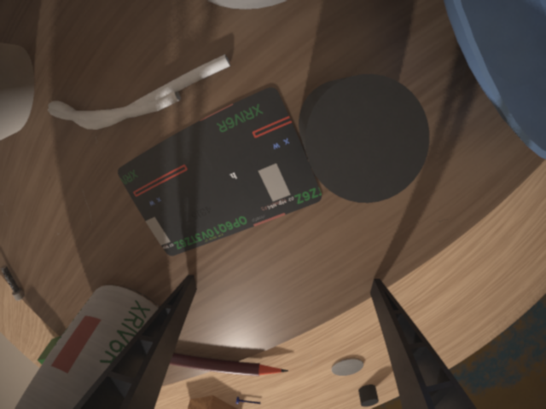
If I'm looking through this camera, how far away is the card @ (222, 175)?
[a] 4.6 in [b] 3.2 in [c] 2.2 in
[a]
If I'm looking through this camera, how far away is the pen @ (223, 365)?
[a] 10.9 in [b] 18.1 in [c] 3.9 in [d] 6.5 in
[d]
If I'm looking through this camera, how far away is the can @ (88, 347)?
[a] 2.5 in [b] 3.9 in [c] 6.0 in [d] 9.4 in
[b]
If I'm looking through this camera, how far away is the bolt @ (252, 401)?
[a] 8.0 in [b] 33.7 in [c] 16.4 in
[a]
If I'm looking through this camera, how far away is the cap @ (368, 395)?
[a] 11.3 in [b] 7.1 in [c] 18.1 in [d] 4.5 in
[b]
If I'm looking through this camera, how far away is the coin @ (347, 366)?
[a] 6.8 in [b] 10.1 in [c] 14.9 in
[a]
